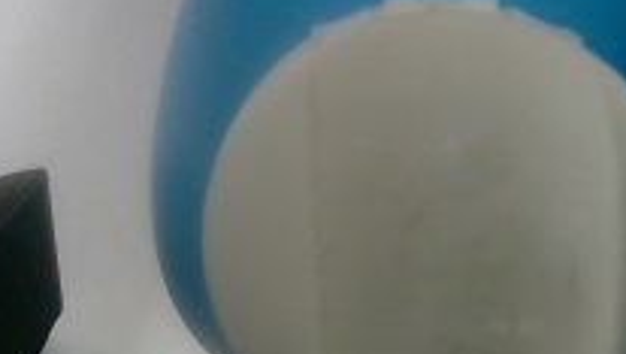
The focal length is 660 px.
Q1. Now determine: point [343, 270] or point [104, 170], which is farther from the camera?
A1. point [104, 170]

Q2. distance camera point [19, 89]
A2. 28.7 cm

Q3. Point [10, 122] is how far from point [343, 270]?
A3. 27.1 cm

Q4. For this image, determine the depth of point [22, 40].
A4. 28.1 cm

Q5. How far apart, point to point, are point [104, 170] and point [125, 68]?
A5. 5.0 cm

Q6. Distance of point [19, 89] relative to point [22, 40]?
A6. 2.2 cm

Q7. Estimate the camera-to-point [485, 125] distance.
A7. 6.1 cm

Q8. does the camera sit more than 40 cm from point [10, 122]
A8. no

